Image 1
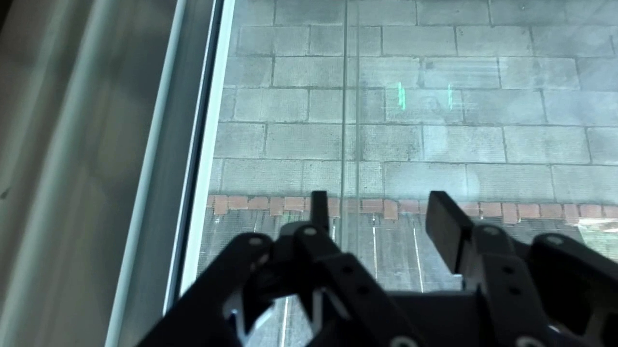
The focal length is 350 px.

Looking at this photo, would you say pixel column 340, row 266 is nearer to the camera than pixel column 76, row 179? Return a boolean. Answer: True
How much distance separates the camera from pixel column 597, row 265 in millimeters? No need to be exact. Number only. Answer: 104
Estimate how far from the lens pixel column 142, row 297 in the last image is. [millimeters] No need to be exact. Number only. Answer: 219
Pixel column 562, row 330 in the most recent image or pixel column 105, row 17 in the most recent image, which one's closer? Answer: pixel column 562, row 330 in the most recent image
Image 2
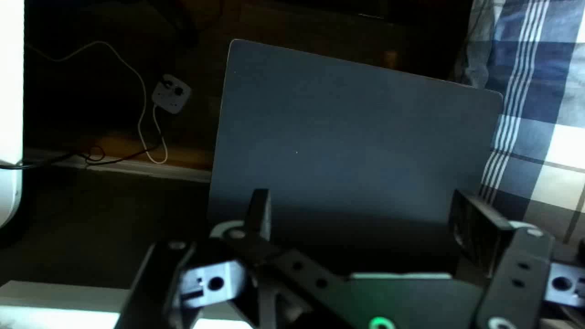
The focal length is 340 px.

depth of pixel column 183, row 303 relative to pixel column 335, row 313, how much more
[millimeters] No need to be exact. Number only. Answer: 22
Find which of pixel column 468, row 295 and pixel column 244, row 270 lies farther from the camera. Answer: pixel column 244, row 270
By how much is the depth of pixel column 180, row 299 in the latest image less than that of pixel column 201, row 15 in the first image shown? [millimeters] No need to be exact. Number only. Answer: 200
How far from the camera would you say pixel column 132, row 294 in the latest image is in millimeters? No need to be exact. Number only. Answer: 87
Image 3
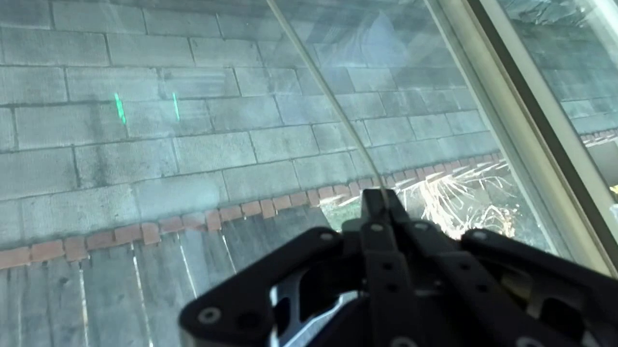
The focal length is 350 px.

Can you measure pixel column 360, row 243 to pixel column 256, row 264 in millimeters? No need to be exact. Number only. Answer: 37
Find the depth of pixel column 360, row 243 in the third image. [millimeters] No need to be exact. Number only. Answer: 121
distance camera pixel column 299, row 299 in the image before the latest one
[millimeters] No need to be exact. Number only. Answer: 82
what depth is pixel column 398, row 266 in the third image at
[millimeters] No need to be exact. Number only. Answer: 97
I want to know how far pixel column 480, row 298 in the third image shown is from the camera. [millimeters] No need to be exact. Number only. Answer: 84
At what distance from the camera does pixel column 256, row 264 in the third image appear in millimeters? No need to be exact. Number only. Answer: 105
